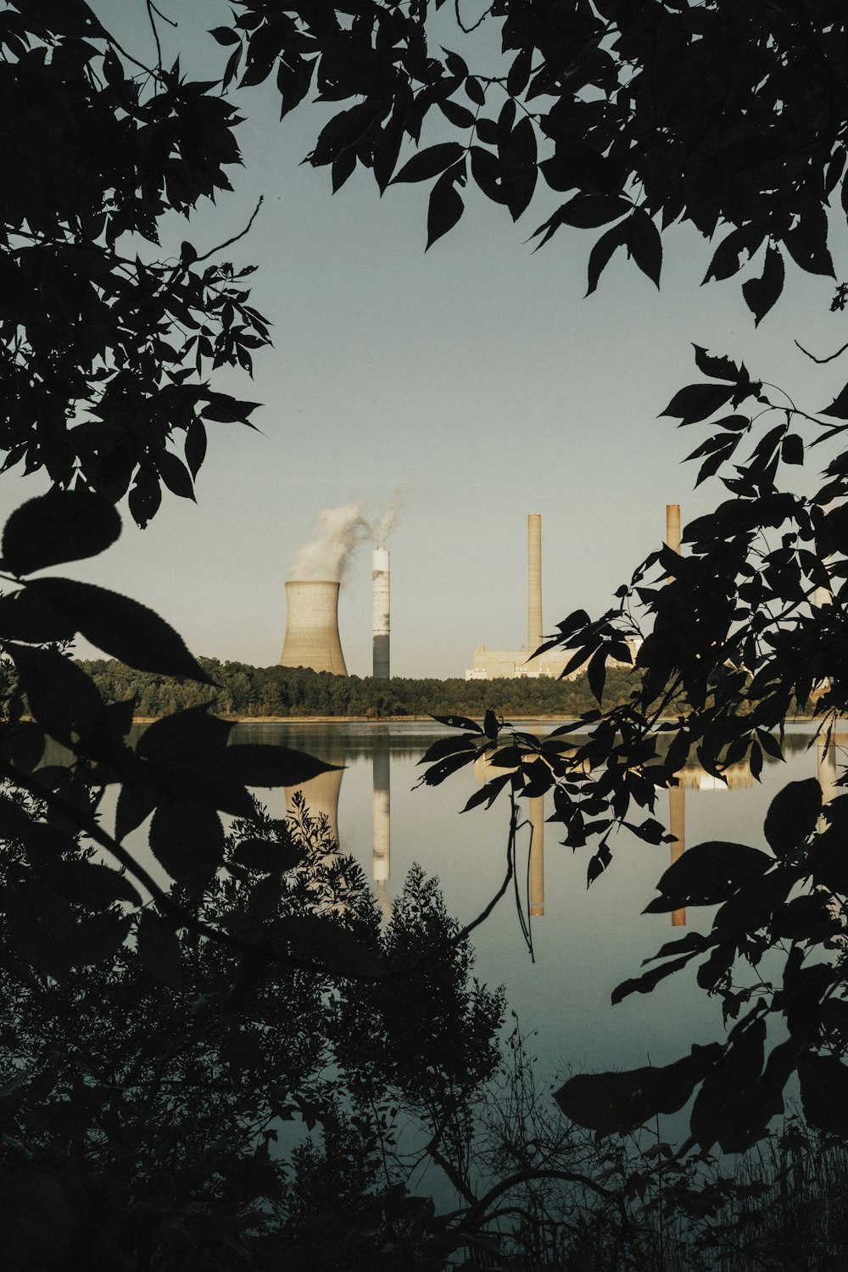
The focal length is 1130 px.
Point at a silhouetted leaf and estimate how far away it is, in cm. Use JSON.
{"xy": [121, 627], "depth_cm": 49.5}
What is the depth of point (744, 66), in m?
0.530
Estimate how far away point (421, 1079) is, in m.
0.710
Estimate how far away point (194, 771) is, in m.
0.497
